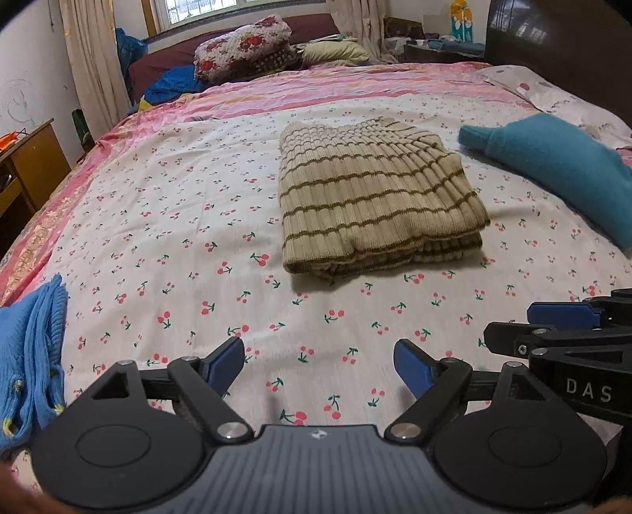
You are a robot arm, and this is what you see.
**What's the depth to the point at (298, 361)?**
20.9 centimetres

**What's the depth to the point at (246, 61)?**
134.1 centimetres

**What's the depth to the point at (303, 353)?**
21.2 centimetres

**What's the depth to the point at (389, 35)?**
162.3 centimetres

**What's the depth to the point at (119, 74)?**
144.7 centimetres

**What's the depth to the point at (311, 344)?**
21.7 centimetres

